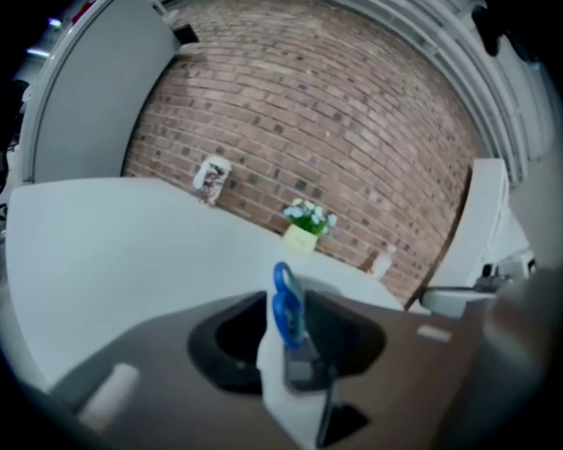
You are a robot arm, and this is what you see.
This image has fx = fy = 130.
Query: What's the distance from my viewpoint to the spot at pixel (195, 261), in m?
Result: 0.217 meters
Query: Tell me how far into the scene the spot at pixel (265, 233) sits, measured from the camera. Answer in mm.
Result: 516 millimeters
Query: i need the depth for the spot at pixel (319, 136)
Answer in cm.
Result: 48.6 centimeters
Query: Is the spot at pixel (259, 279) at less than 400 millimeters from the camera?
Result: yes
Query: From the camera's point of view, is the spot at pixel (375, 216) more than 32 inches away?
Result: no
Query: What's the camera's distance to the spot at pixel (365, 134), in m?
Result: 0.474 meters
